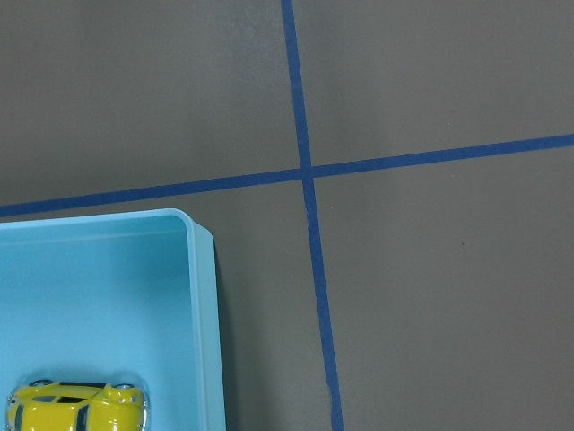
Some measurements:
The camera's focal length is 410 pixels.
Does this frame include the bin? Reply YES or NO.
YES.

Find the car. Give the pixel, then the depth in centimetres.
(76, 405), 33.2 centimeters

